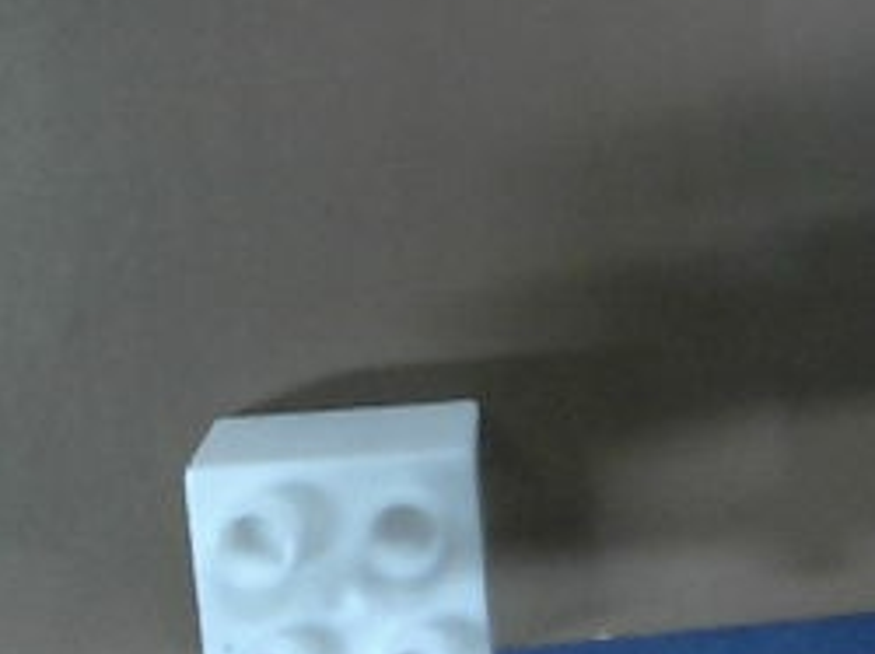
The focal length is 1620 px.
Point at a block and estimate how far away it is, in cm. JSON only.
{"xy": [330, 522], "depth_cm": 16.9}
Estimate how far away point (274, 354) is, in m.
0.19
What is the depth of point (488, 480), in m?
0.19
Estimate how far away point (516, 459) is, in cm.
19.0
